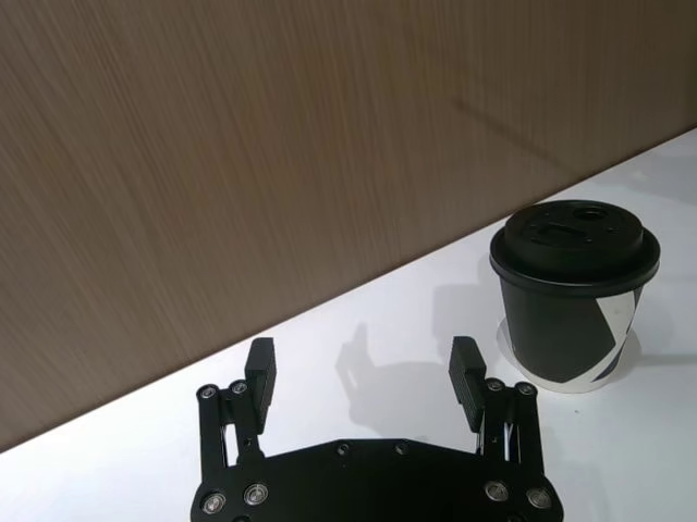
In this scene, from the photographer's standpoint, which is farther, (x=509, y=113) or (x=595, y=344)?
(x=509, y=113)

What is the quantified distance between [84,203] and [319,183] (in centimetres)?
18.0

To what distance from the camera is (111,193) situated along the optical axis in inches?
11.92

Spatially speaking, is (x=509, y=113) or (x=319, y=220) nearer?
(x=319, y=220)

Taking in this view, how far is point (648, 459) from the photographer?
0.747 feet

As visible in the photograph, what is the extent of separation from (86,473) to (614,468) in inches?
13.16

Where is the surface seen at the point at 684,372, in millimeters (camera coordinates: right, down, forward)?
(213, 69, 268)

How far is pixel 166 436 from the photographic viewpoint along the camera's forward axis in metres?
0.312

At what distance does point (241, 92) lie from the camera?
317 millimetres

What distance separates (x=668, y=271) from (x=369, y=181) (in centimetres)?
26.4

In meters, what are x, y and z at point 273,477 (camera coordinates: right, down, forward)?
(-0.020, 0.060, 0.119)

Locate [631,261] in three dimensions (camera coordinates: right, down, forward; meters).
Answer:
(0.148, -0.001, 0.222)

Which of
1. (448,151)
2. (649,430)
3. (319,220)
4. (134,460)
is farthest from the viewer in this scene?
(448,151)

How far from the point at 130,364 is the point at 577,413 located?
1.107 feet

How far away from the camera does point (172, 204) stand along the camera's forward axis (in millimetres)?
325

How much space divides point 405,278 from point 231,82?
0.234 m

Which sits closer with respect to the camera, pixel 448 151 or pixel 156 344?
pixel 156 344

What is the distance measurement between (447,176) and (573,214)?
0.196 m

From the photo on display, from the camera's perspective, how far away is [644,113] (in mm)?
544

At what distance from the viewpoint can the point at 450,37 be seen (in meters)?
0.378

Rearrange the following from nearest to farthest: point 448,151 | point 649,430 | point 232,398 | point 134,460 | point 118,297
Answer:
point 232,398
point 649,430
point 134,460
point 118,297
point 448,151

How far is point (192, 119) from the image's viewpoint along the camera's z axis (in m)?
0.309

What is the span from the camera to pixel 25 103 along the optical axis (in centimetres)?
26.2
